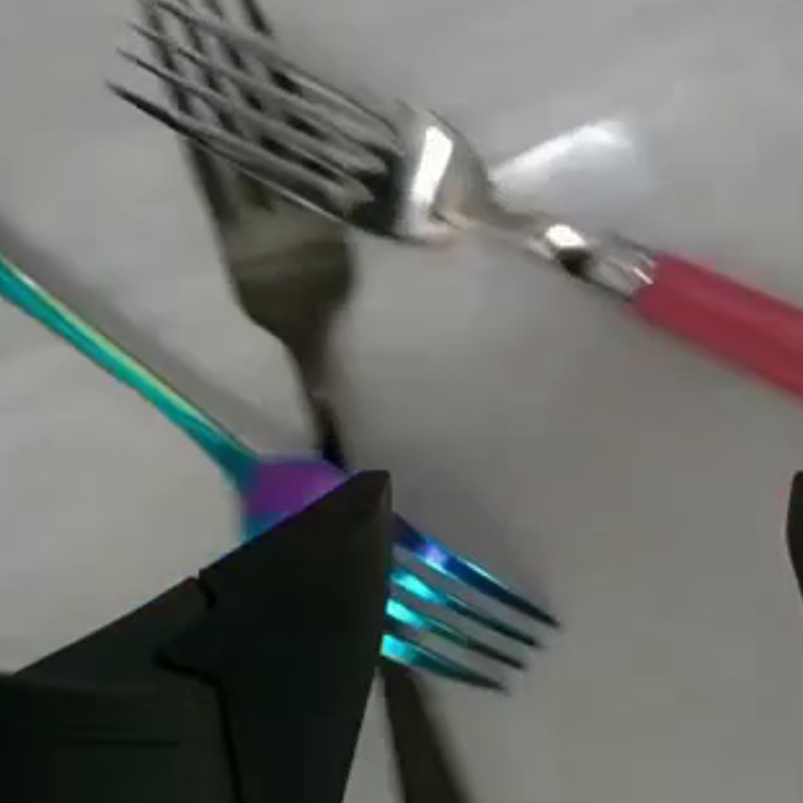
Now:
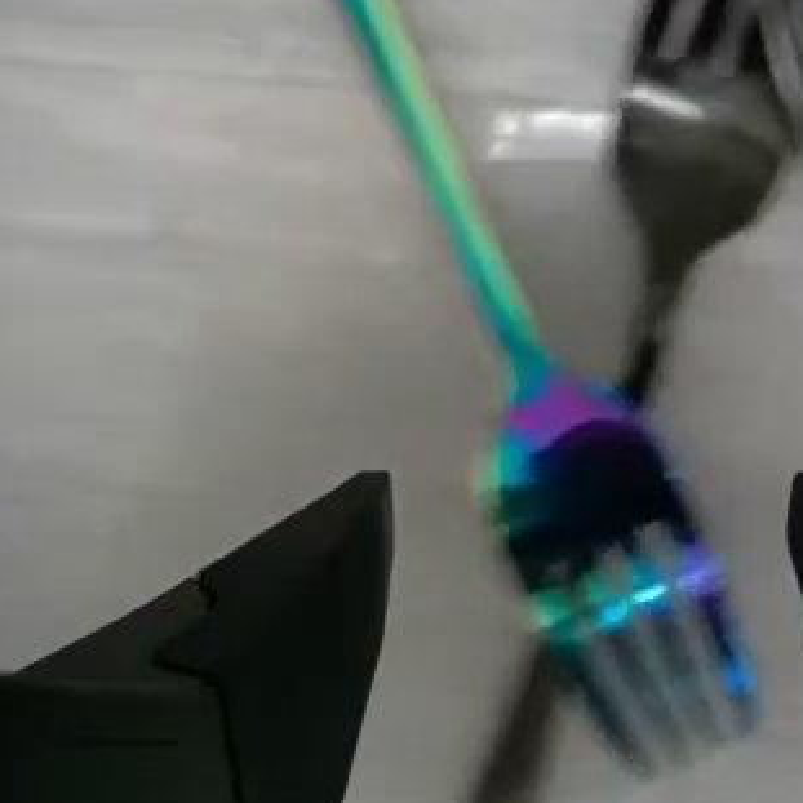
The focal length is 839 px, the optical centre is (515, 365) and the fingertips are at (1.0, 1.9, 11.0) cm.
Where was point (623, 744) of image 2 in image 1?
[480, 683]
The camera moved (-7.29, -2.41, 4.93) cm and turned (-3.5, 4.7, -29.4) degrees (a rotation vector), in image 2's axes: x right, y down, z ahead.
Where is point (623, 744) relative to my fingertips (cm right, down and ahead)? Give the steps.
In image 1: (480, 683)
Lens distortion: small
Corrected for the turn = (480, 683) rotated by (3.5, -4.7, 29.4) degrees = (276, 557)
Disparity in x = 276 - 623 = -347 px
Pixels from centre = 276 - 515 = -239 px
Depth = (focal length * move right - pixels from centre * move ahead) / disparity = (839 * (-7.29) - (-239) * 4.93) / (-347) = (-6116.31 - (-1178.27)) / (-347) = -4938.04 / (-347) = 14.2 cm
Right of the camera = (x - centre x) * depth / focal length = (623 - 515) * 14.2 / 839 = 1.8 cm
Down from the camera = (y - centre y) * depth / focal length = (744 - 365) * 14.2 / 839 = 6.4 cm
From the fingertips = (right, down, depth) - fingertips = (1.8, 6.4, 14.2) - (1.0, 1.9, 11.0) = (0.8, 4.5, 3.2) cm
Is that point where the fingertips would close? no
